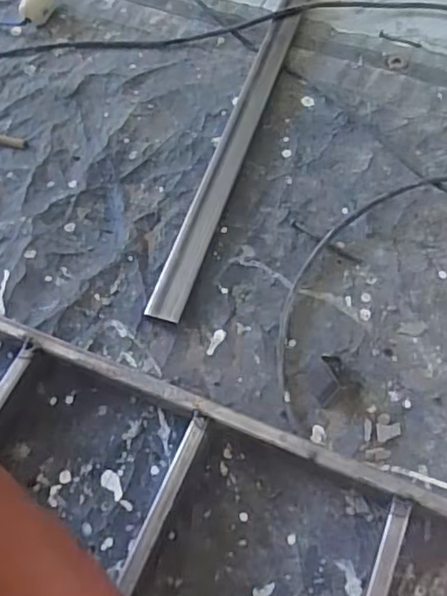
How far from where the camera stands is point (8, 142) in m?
0.696

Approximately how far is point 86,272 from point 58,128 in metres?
0.204

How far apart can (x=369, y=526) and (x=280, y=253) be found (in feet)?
0.813

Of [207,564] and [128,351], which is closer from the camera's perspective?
[207,564]

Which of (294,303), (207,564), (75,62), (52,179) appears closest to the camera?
(207,564)

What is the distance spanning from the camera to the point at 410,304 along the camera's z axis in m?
0.545

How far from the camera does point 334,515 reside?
0.484 meters

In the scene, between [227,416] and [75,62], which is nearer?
[227,416]

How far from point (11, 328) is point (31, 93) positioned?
1.062 ft

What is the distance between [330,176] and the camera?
618 mm

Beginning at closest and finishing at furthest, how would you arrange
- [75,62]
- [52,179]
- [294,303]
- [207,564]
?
[207,564] → [294,303] → [52,179] → [75,62]

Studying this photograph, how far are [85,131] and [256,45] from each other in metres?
0.231

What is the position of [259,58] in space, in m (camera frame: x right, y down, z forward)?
(0.042, -0.288, 0.700)

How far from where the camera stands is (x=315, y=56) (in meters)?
0.701

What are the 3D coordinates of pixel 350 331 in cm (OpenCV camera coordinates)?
(11.4, 2.9, 54.3)

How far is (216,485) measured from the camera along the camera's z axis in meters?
0.504

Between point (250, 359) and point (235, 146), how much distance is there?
248 mm

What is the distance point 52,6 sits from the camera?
782 millimetres

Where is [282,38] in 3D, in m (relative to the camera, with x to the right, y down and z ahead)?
(0.071, -0.314, 0.699)

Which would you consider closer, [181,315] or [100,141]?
[181,315]

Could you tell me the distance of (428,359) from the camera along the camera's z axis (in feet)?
1.715

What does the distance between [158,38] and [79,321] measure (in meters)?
0.389

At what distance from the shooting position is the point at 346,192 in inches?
23.89
